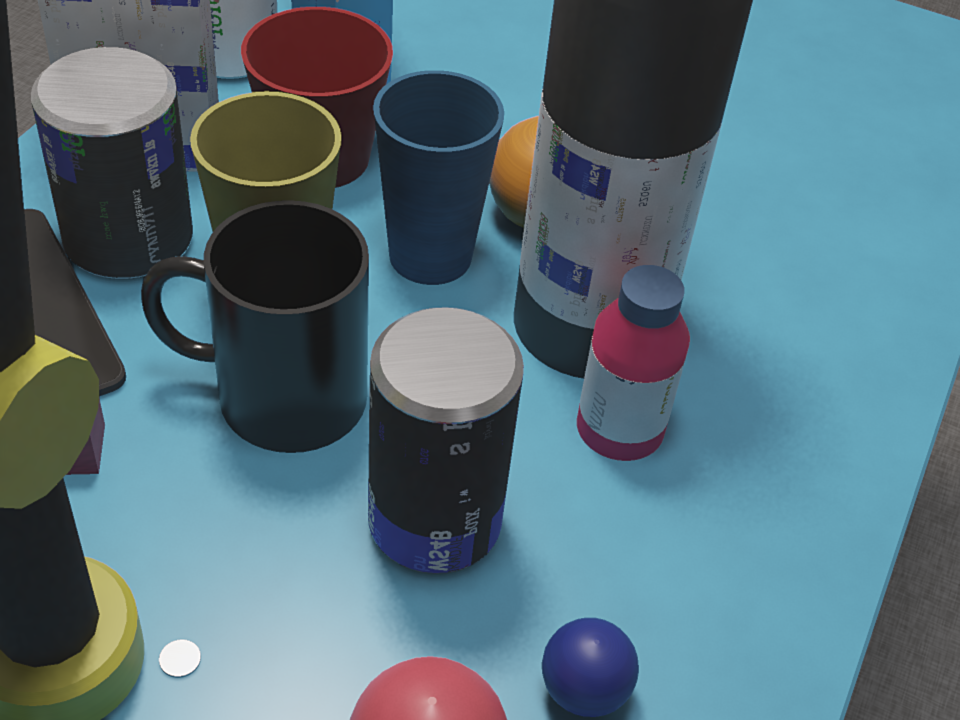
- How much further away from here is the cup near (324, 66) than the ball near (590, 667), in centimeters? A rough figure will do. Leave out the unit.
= 26
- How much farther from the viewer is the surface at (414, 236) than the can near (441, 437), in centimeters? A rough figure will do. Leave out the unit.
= 18
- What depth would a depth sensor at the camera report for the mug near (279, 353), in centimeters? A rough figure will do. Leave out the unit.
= 63
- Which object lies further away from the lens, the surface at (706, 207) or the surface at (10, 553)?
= surface at (706, 207)
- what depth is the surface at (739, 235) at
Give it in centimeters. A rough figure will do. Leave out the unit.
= 82
